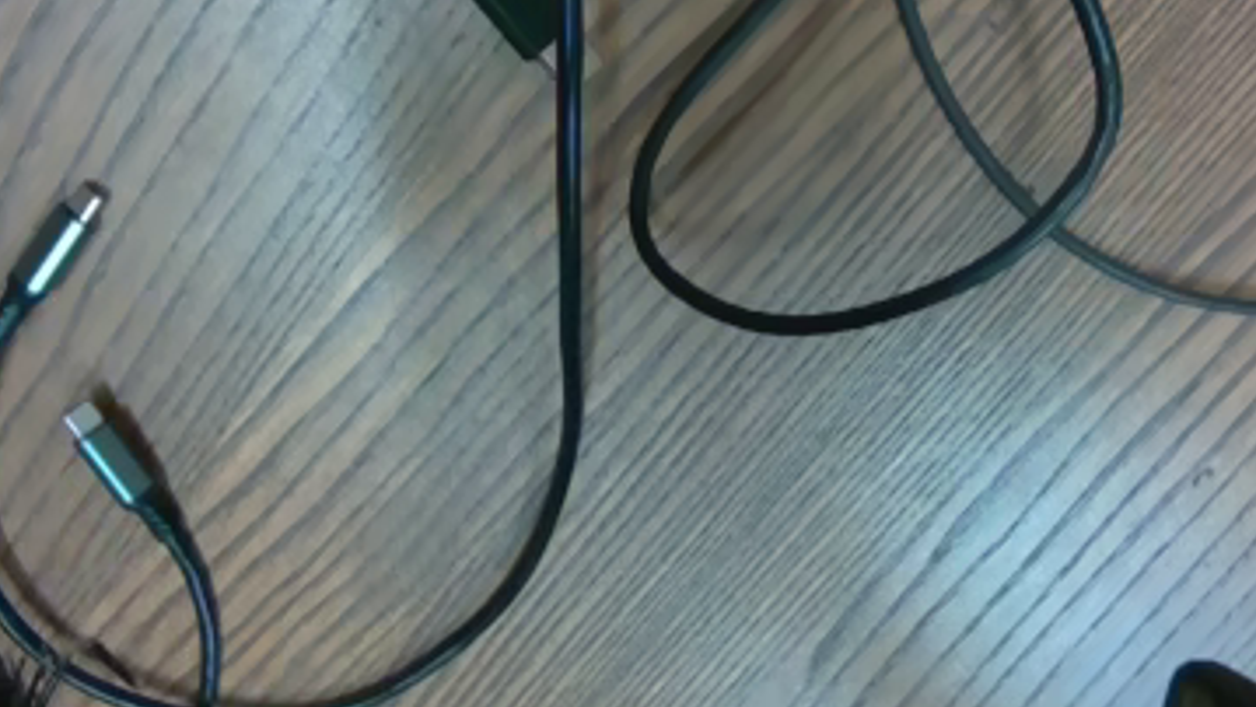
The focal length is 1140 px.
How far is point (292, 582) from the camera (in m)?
0.307
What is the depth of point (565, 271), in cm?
28.7
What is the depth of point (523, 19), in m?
0.267
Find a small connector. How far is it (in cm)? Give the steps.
Position in the image: (64, 232)
Edge pixels: (22, 296), (97, 182)
Apparent span = sqrt((97 - 22)^2 + (296 - 182)^2) = 136 px
Real span ≈ 3.3 cm
Distance = focal length * real span / apparent span = 1140 * 3.3 / 136 = 27.7 cm
